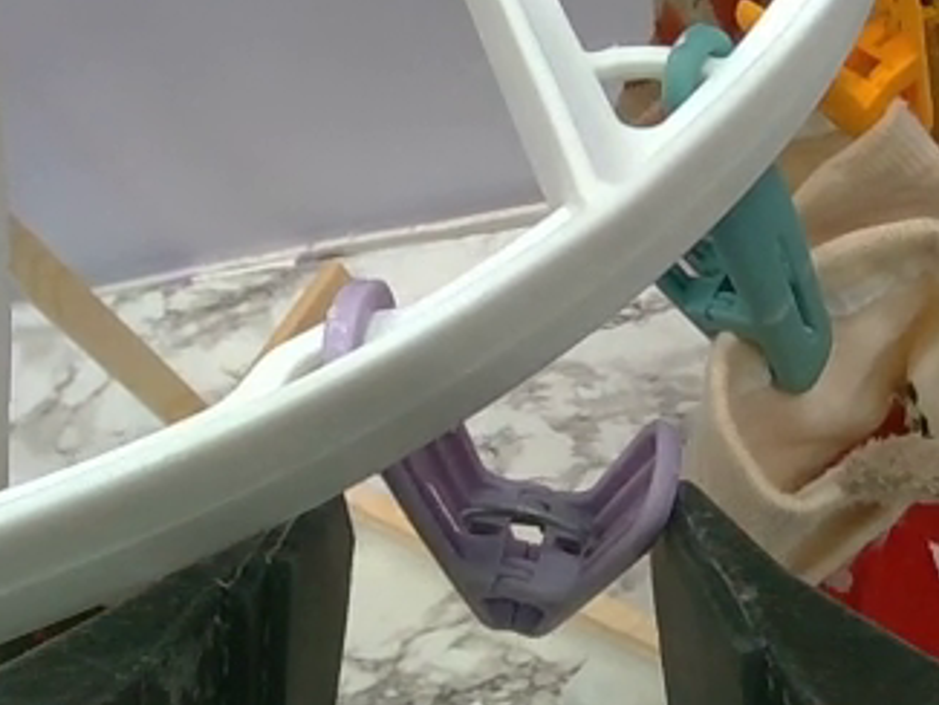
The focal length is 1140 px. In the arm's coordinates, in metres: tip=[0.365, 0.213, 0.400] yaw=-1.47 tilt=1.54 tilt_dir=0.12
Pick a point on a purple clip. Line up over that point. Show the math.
Purple clip: pixel (564, 544)
Where the gripper would land: (493, 512)
Gap right in the picture ~ 0.009 m
Gap up in the picture ~ -0.007 m
Picture right, in the arm's axes = (cos(yaw), sin(yaw)) = (cos(-1.47), sin(-1.47)) = (0.101, -0.995)
Picture up, in the arm's axes = (-sin(yaw), cos(yaw)) = (0.995, 0.101)
Move = gap right * picture right + gap up * picture up = 0.009 * (0.101, -0.995) + (-0.007) * (0.995, 0.101) = (-0.006, -0.010) m
Goal = tip + move = (0.365, 0.213) + (-0.006, -0.010) = (0.359, 0.203) m
Length of the move = sqrt((-0.006)**2 + (-0.010)**2) = 0.012 m
Lined up already (within 0.02 m)? 0.012 < 0.02, so yes
